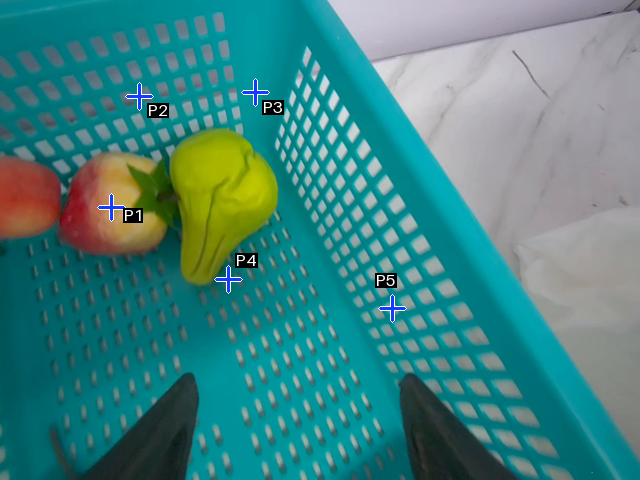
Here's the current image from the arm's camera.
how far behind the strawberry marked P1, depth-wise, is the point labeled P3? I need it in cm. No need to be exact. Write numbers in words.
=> five centimetres
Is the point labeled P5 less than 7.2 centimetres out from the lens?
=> no
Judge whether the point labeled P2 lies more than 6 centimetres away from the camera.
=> yes
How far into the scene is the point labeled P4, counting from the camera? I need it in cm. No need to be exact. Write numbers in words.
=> nineteen centimetres
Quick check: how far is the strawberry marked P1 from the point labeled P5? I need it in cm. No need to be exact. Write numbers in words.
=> seventeen centimetres
